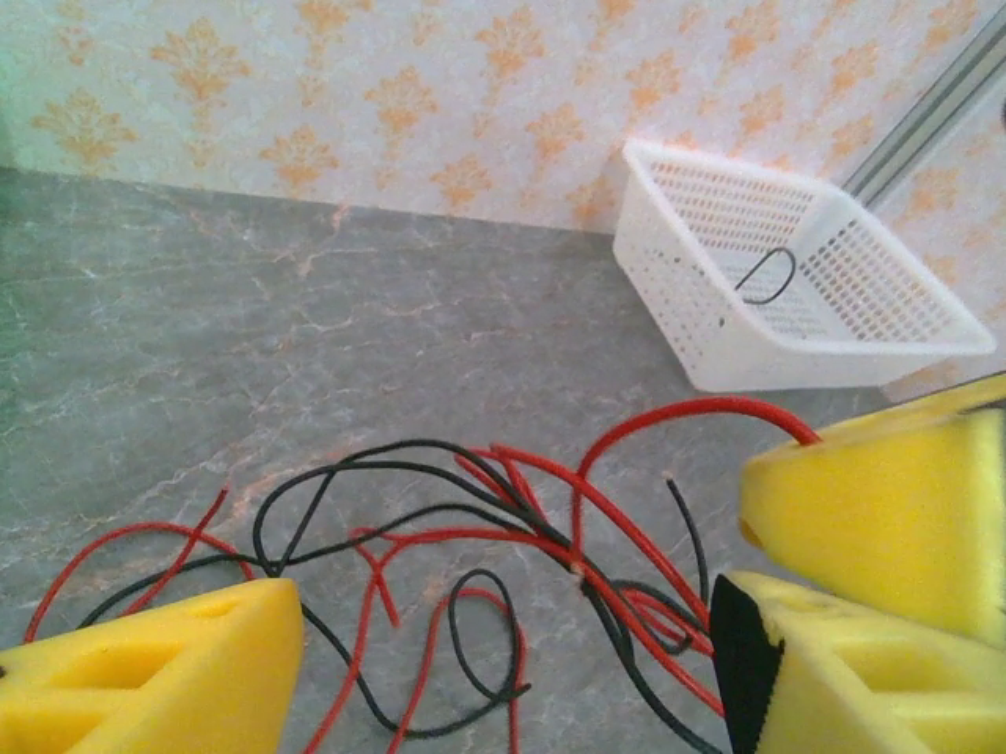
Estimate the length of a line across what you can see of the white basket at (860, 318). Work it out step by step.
Actual size ≈ 36.5 cm
Edges: (616, 254), (981, 325)
Size in the image = √((981 − 616)² + (325 − 254)²) = 372 px
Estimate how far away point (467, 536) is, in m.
0.356
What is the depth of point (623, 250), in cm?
60.7
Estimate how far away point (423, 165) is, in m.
0.531
